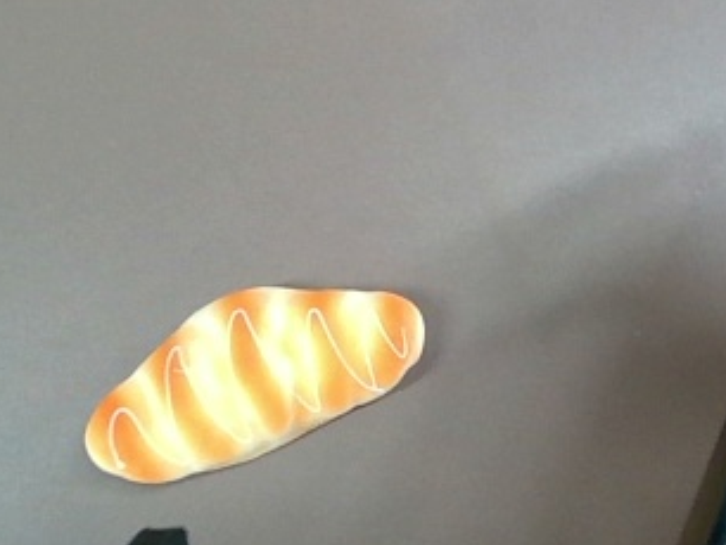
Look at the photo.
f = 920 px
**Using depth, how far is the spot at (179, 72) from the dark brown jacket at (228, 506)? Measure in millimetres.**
No dark brown jacket in view, so I can't say.

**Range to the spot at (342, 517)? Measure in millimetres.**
385 mm.

